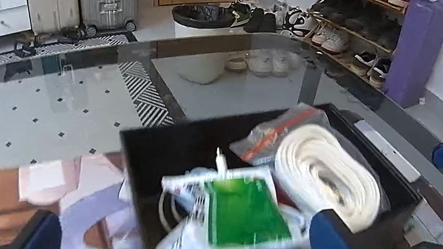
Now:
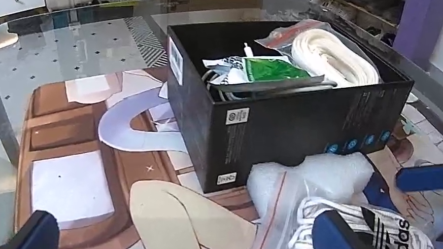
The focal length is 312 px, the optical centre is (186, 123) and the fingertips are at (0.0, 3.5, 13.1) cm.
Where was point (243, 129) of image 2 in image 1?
out of view
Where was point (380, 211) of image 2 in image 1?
out of view
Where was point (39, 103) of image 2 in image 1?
out of view
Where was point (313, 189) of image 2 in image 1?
out of view
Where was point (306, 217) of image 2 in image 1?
out of view
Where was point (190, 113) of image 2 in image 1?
[145, 244]
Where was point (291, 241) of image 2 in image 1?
out of view
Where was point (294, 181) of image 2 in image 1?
out of view
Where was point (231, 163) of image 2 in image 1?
out of view
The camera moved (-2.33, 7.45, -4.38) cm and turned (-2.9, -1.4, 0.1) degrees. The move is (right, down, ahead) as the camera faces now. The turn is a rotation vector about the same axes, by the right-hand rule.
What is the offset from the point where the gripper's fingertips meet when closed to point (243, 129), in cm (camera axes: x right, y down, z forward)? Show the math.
Same point in image 1: out of view, so can't triangulate
Depth by eye ≈ 17.7 cm
Right of the camera = (x - centre x) × depth / focal length = (243 - 186) × 17.7 / 312 = 3.2 cm
Down from the camera = (y - centre y) × depth / focal length = (129 - 123) × 17.7 / 312 = 0.3 cm
Offset = (right, down, depth) - fingertips = (3.2, 0.3, 17.7) - (0.0, 3.5, 13.1) = (3.2, -3.2, 4.6) cm
If I closed now, would that point be between the fingertips? no
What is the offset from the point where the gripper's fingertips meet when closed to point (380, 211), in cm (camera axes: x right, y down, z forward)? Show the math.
Same point in image 1: out of view, so can't triangulate
Depth by eye ≈ 15.4 cm
Right of the camera ≈ 11.5 cm
Down from the camera ≈ 5.2 cm
Offset = (right, down, depth) - fingertips = (11.5, 5.2, 15.4) - (0.0, 3.5, 13.1) = (11.5, 1.7, 2.3) cm
If I closed now, would that point be between the fingertips? no
